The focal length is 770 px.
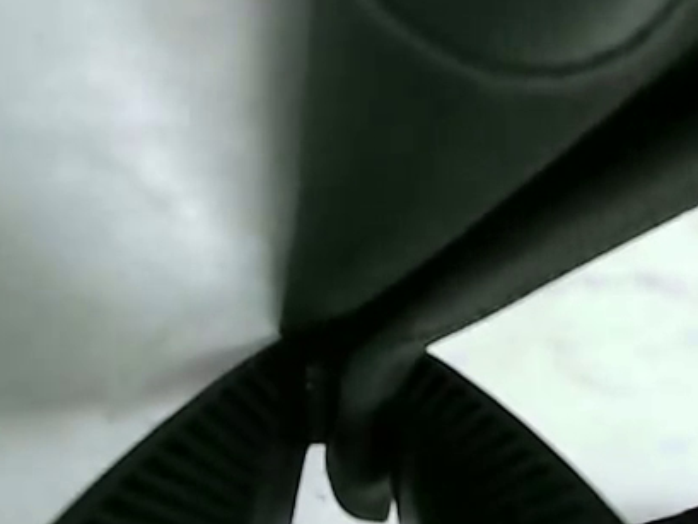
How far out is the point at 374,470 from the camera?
0.12 metres

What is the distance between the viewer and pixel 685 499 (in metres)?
0.21

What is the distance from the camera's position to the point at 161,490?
0.09 metres

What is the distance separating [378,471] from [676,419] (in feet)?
0.27

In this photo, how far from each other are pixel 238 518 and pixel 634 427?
0.10 m

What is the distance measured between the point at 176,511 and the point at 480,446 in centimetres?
3.8

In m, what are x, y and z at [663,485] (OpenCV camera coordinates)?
(0.081, 0.058, 0.199)

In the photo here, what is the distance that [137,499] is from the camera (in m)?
0.09

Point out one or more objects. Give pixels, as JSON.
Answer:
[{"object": "black shirt", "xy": [524, 82]}]

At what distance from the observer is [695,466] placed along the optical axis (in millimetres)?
195

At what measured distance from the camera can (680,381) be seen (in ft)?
0.51

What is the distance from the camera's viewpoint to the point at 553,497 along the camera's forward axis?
0.09 m

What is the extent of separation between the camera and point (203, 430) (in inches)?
4.07

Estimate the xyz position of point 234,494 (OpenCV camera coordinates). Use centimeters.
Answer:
(-1.4, 2.8, 9.6)
